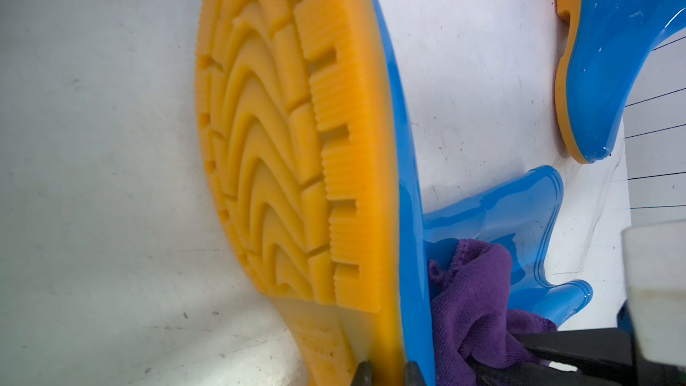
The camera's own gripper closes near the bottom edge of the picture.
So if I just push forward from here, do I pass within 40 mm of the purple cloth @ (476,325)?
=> no
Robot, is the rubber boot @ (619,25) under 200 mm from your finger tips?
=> no
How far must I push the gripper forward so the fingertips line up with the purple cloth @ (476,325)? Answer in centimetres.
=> 3.8
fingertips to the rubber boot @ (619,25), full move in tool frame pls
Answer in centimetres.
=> 25.6 to the right / 14.2 up / 27.1 forward
